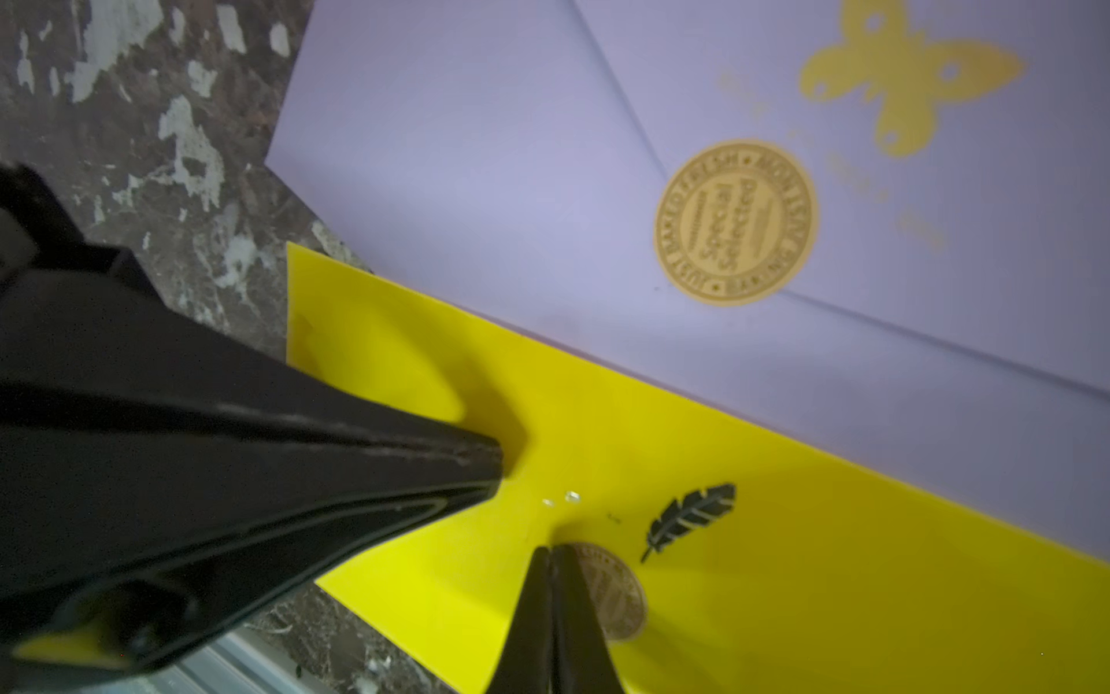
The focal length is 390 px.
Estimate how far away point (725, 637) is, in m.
0.081
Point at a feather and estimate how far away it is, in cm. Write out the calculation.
Location: (684, 516)
Opposite edges: (647, 537), (735, 487)
Size in the image = sqrt((735 - 647)**2 + (537 - 487)**2) = 101 px
True size ~ 2.1 cm
Depth = focal length * true size / size in the image = 390 * 2.1 / 101 = 8.1 cm
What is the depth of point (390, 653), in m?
0.131
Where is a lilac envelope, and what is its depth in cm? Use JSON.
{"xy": [460, 143], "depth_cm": 8.7}
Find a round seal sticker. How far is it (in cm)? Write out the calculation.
Location: (737, 206)
Opposite edges: (665, 191), (807, 255)
Size in the image = sqrt((807 - 665)**2 + (255 - 191)**2) = 156 px
True size ~ 2.7 cm
Depth = focal length * true size / size in the image = 390 * 2.7 / 156 = 6.8 cm
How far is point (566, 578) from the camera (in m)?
0.081
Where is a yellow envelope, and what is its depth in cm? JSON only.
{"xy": [842, 584], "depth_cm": 7.1}
